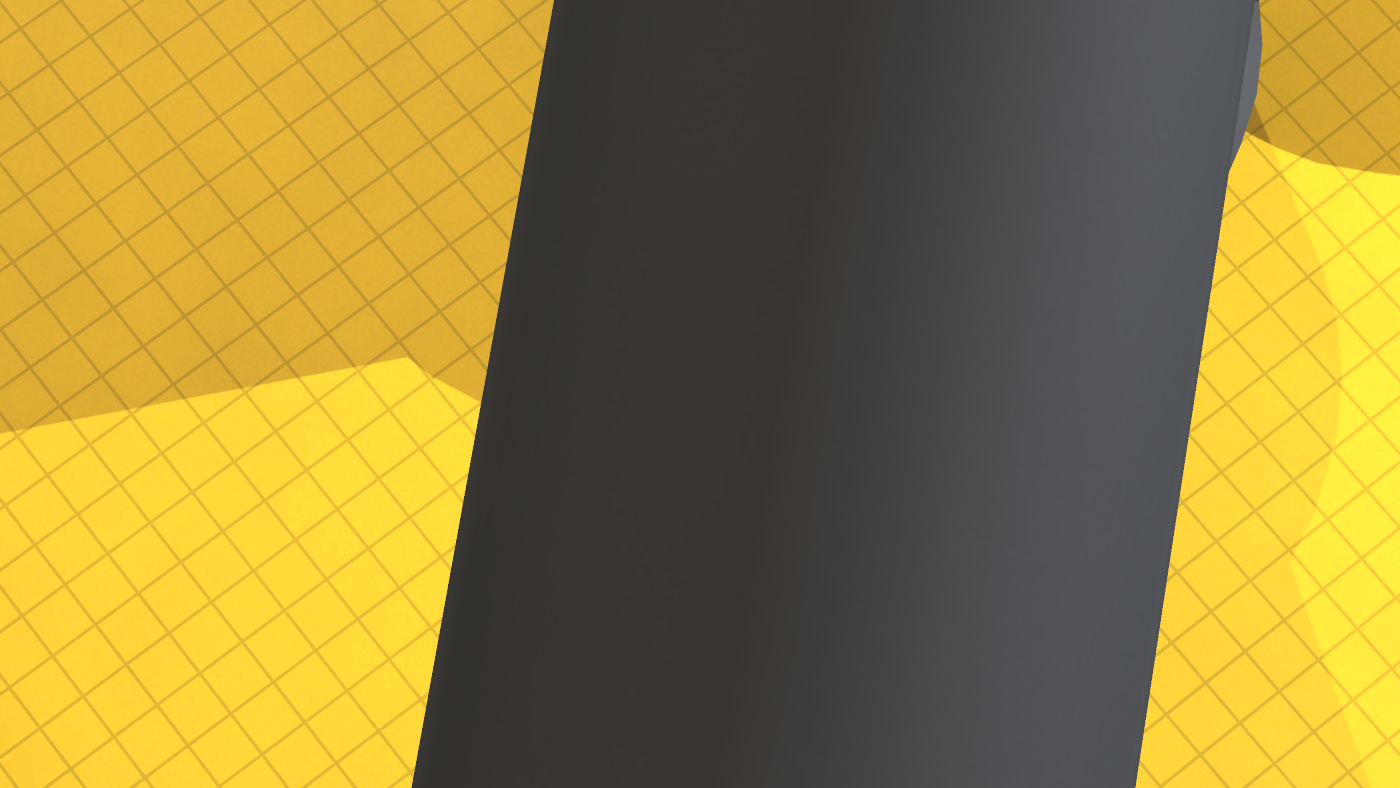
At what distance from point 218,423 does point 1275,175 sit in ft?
0.651

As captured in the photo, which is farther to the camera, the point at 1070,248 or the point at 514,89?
the point at 514,89

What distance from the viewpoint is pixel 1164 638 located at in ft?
2.130

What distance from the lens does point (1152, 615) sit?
0.332 metres

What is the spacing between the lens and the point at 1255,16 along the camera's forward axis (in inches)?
25.65

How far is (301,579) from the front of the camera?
0.649 metres

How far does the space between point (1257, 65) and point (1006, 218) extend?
345 mm

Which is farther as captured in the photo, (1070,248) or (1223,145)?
(1223,145)

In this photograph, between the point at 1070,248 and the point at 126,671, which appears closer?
the point at 1070,248

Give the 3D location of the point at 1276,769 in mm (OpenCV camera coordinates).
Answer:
(101, 66, 643)

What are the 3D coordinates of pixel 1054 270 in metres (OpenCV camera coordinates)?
(0.030, -0.011, 0.316)

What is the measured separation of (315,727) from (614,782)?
33.9 cm

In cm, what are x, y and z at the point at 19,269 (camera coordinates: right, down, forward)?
(-12.3, -2.3, 66.6)

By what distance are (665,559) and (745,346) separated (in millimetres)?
19

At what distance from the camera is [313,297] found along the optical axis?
26.21 inches

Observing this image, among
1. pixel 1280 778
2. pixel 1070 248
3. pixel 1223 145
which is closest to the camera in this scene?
pixel 1070 248

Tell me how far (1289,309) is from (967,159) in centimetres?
36.6

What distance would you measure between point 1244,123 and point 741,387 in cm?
35.0

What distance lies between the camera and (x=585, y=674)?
0.312 m

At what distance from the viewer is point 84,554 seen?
0.650 meters

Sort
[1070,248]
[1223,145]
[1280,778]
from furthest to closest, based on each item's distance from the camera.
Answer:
[1280,778], [1223,145], [1070,248]

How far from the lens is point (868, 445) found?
310mm

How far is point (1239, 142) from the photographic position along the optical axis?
0.645 metres
